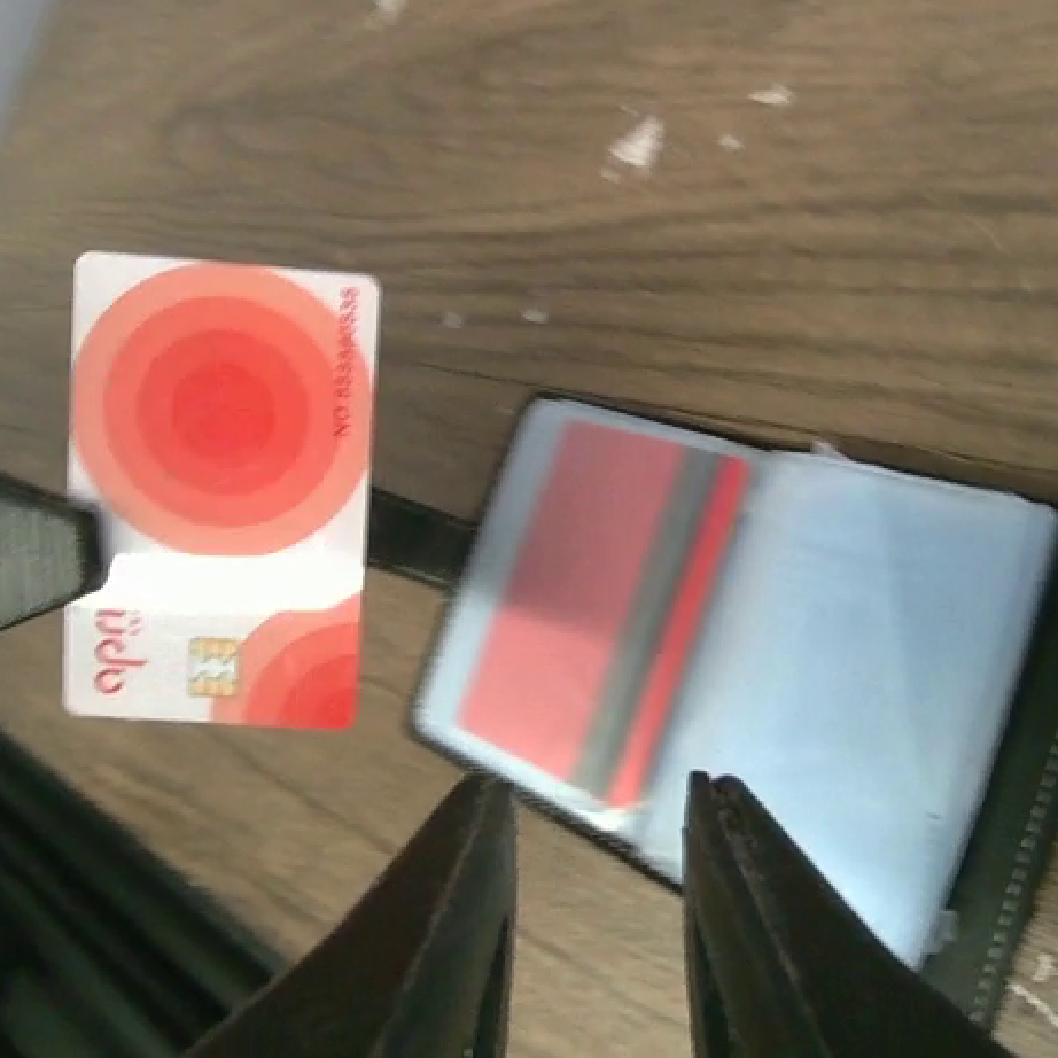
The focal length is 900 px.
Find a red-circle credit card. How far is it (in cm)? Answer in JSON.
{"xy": [219, 375], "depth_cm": 16.3}
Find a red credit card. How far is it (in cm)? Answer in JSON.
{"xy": [593, 634], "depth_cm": 21.8}
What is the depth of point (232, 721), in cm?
17.0
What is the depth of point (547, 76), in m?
0.296
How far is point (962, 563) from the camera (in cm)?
17.5
